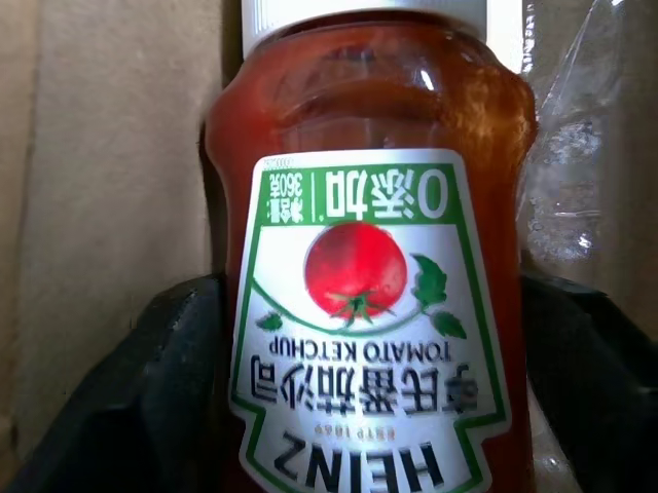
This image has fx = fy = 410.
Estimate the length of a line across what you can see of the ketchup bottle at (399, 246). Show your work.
Actual size ≈ 5.5 cm
Edges: (229, 246), (516, 246)
Size in the image = 516 - 229 = 287 px
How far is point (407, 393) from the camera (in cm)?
6.9
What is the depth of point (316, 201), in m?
0.07
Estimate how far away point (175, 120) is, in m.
0.09
